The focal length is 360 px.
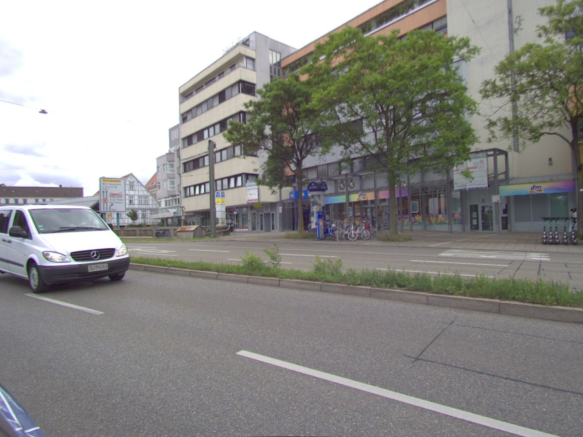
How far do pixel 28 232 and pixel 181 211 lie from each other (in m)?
47.0

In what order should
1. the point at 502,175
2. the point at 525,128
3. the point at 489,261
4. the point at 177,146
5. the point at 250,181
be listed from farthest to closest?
the point at 177,146 > the point at 250,181 > the point at 502,175 > the point at 525,128 > the point at 489,261

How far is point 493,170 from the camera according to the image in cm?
2834

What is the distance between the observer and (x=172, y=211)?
62030mm

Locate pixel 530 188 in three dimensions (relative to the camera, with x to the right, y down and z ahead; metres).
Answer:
(15.93, -1.93, 24.22)

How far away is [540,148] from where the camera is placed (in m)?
27.9

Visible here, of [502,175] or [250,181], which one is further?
[250,181]

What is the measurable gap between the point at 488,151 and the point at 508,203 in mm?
4327

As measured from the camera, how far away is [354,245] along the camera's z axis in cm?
2073

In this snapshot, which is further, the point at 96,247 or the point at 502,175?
the point at 502,175

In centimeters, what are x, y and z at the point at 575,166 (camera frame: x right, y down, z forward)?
(1783, -318, 2284)

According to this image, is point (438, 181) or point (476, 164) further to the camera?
point (438, 181)

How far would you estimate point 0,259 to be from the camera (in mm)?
8694

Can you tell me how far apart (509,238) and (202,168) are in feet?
147

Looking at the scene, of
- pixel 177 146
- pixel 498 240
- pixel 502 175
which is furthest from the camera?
pixel 177 146

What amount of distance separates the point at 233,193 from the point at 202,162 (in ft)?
42.3

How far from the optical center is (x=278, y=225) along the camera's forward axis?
43.6 meters

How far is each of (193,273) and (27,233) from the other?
374 cm

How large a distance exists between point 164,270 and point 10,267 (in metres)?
3.40

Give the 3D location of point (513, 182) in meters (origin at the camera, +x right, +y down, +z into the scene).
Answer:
(16.66, -2.58, 27.27)

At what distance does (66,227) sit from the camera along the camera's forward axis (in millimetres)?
9844

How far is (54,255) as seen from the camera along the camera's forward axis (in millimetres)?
7943

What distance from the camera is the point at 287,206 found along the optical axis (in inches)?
1657
